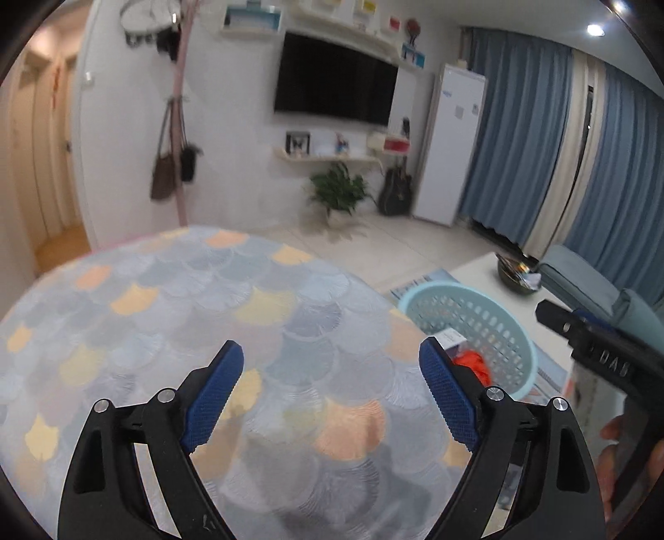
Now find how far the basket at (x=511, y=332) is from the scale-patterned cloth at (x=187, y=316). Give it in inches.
20.2 inches
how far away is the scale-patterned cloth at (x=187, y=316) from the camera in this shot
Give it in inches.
8.2 inches
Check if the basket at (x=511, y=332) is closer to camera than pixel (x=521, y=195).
yes
